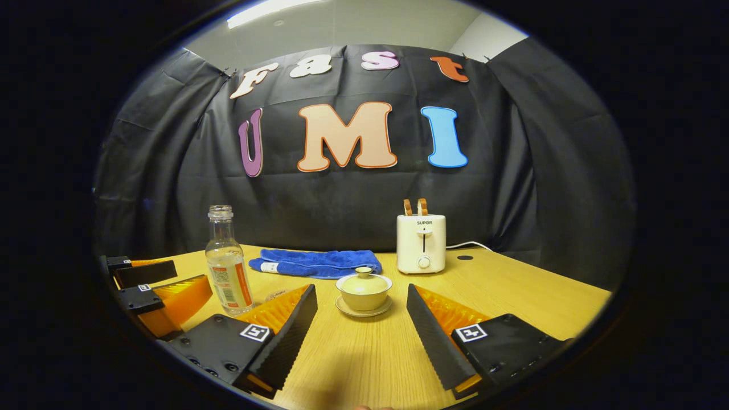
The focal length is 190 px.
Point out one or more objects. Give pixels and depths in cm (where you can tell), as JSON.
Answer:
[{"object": "white toaster", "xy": [421, 244], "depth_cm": 41.8}, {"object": "pale lidded teacup", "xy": [363, 288], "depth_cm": 24.2}, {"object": "bottle", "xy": [226, 263], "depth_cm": 17.8}, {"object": "table", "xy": [513, 291]}]

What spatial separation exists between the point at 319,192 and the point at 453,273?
535mm

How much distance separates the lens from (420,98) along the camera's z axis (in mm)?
611

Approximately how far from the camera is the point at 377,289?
0.787ft

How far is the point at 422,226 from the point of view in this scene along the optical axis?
41.7cm

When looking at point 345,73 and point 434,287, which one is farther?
point 345,73

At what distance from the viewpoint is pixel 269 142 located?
633mm

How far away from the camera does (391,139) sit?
62.1 centimetres

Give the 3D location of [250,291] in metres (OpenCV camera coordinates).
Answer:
(-0.175, 0.142, 0.211)

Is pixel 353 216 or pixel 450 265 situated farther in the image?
pixel 353 216

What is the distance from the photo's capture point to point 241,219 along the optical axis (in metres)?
0.685

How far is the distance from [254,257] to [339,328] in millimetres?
495

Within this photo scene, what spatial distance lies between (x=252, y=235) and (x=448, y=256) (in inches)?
32.25

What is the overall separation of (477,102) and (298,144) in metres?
0.839

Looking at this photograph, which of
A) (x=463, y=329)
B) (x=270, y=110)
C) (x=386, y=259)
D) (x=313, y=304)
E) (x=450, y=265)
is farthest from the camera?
(x=270, y=110)

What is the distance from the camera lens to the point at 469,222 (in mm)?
617

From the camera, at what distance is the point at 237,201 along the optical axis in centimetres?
66.9

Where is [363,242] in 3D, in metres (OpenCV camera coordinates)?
(-0.007, 0.144, 0.681)
